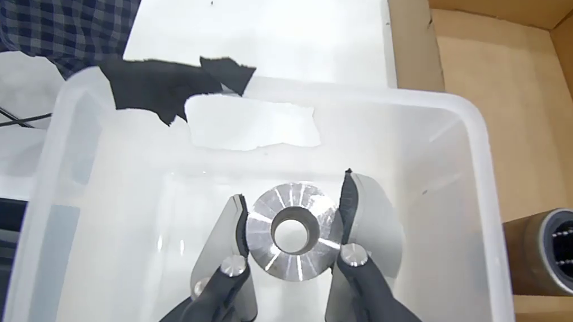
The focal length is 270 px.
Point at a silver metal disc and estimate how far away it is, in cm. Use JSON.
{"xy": [303, 204], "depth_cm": 11.4}
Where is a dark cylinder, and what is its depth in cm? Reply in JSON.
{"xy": [556, 251], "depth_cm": 15.6}
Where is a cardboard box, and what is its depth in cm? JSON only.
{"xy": [523, 36], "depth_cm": 28.1}
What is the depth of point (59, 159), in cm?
10.7
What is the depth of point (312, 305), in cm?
18.9
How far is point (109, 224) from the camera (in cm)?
15.3
